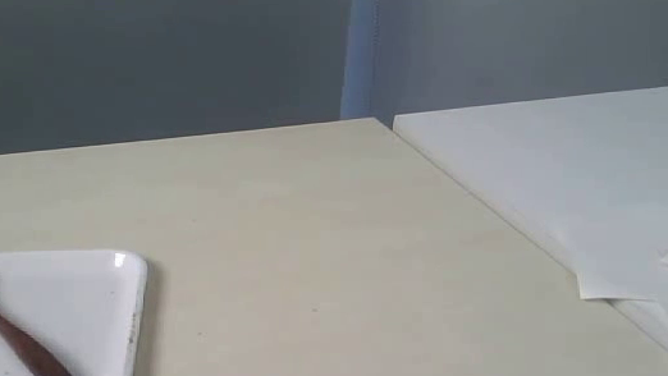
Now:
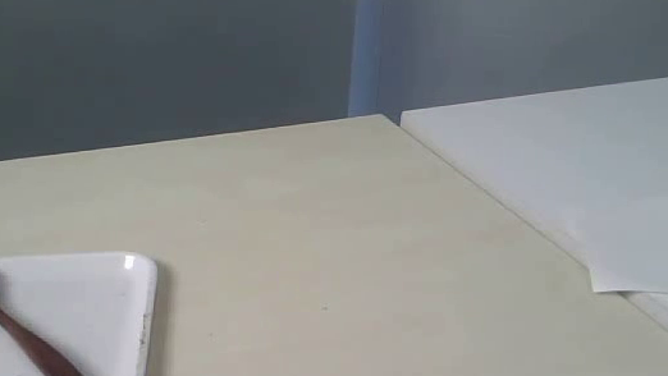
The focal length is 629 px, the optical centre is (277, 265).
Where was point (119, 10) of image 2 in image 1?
[113, 7]
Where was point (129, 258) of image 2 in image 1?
[119, 256]
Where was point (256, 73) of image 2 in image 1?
[250, 74]
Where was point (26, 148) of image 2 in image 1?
[16, 144]
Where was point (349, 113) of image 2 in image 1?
[342, 115]
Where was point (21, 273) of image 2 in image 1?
[9, 268]
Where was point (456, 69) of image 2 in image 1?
[448, 75]
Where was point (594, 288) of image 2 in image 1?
[581, 295]
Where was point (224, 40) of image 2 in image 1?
[218, 39]
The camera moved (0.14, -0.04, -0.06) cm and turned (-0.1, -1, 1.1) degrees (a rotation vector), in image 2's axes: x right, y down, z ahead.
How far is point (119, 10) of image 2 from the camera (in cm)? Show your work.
Same point in image 1: (113, 7)
Lens distortion: small
Without the rotation = (113, 7) rotated by (0.1, 1, -1.1) degrees = (120, 10)
Parallax in x = 120 - 119 = 1 px, too small to triangulate
Depth by eye ≈ 79.9 cm
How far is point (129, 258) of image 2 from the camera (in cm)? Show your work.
Same point in image 1: (119, 256)
Lens distortion: small
Without the rotation = (119, 256) rotated by (0.1, 1, -1.1) degrees = (130, 258)
Parallax in x = 130 - 129 = 1 px, too small to triangulate
Depth by eye ≈ 46.8 cm
